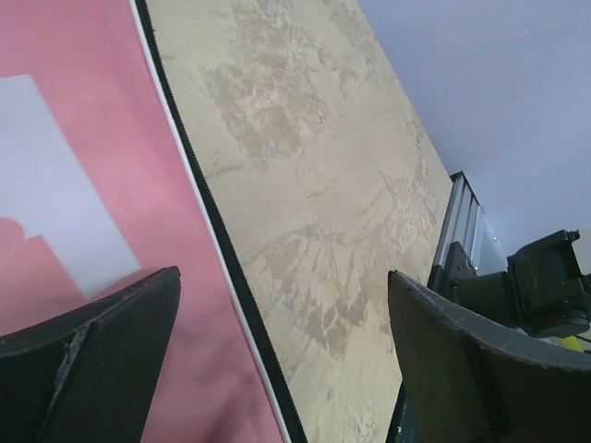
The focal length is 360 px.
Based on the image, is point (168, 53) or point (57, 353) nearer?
point (57, 353)

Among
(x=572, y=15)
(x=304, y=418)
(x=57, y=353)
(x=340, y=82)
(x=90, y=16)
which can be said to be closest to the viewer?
(x=57, y=353)

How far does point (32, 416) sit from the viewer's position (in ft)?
0.22

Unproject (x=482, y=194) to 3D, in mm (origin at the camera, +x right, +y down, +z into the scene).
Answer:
(324, -54, 640)

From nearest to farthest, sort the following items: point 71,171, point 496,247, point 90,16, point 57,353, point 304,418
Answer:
point 57,353 < point 71,171 < point 90,16 < point 304,418 < point 496,247

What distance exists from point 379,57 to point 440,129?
0.17 m

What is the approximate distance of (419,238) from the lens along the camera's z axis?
432mm

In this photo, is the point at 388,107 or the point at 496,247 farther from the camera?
the point at 496,247

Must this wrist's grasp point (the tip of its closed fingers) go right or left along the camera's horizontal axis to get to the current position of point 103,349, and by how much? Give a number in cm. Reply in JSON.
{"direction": "left", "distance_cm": 4.2}

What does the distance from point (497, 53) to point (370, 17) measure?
0.20 m

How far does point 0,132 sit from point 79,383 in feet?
0.33

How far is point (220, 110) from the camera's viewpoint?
0.25 m

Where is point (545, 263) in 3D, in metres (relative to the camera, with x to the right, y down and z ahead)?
(0.232, 0.037, 0.338)

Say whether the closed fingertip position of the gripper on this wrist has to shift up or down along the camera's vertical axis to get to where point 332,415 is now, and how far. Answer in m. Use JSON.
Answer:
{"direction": "down", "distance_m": 0.104}

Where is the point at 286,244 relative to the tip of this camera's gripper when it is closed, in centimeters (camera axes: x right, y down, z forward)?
(-0.2, -1.0, 10.8)

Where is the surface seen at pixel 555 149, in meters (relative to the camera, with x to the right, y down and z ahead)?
(0.394, -0.116, 0.553)

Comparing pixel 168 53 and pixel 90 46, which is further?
pixel 168 53

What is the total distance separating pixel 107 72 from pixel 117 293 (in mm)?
105

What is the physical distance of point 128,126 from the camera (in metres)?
0.16

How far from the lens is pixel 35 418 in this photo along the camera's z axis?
6.8 cm

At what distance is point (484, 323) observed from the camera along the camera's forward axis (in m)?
0.10

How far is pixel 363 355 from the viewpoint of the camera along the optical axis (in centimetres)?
28.4

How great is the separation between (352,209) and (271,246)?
11.9 cm

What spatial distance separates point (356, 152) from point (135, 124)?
0.829 feet

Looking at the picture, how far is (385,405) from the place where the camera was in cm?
28.5

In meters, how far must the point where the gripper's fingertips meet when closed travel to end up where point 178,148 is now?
0.09

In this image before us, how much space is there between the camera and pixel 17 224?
123 millimetres
